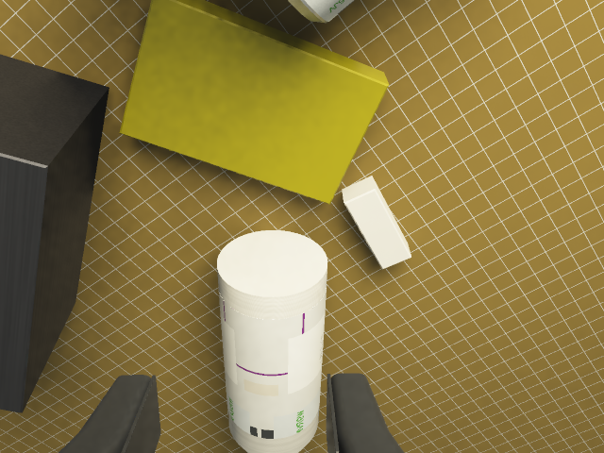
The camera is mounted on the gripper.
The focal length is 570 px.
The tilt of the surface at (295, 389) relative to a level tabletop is 27 degrees.
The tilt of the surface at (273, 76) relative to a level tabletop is 0 degrees.
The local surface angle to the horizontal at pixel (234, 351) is 45 degrees.
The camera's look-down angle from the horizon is 57 degrees.
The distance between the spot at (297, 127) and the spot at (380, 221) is 0.07m.
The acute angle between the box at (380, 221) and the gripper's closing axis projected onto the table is 62 degrees.
